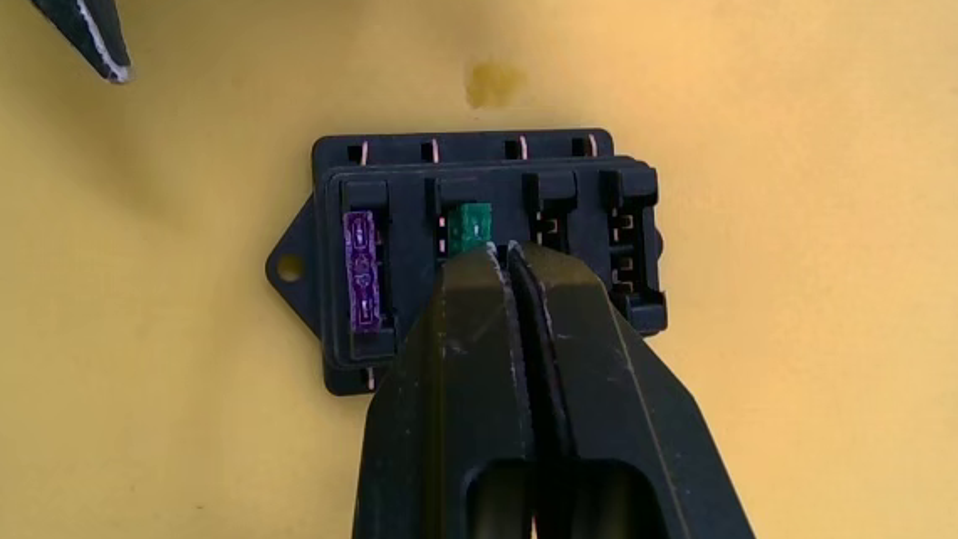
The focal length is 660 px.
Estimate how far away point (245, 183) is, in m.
0.131
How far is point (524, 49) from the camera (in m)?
0.148
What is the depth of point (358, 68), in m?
0.139
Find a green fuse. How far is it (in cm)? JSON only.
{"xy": [470, 220], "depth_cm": 12.5}
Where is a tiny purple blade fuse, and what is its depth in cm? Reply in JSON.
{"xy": [358, 222], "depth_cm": 12.2}
